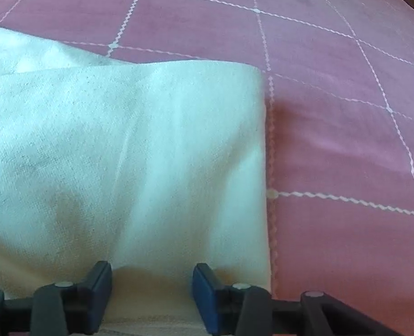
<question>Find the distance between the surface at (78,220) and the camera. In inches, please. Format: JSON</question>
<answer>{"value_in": 6.8}</answer>
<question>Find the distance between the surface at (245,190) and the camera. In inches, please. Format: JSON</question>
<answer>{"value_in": 8.2}</answer>
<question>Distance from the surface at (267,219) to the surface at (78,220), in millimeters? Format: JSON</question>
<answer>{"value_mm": 113}</answer>
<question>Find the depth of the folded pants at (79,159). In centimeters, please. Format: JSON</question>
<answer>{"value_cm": 19.8}</answer>
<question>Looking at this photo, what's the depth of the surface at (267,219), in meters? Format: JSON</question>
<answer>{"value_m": 0.205}</answer>
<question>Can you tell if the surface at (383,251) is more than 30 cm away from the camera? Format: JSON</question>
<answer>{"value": false}</answer>
